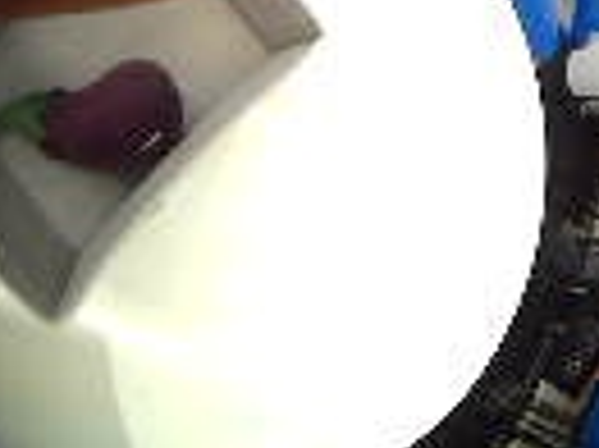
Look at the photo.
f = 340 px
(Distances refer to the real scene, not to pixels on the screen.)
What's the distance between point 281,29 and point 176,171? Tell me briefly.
About 16.7 cm, straight-line.
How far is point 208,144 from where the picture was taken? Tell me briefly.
Roughly 26.2 cm from the viewpoint.
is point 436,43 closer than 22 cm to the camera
no
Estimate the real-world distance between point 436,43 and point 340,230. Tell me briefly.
32.2 cm or so.
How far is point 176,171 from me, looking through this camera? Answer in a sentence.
It's 27.1 cm away.
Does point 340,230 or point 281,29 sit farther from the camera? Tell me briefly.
Point 340,230, by depth.
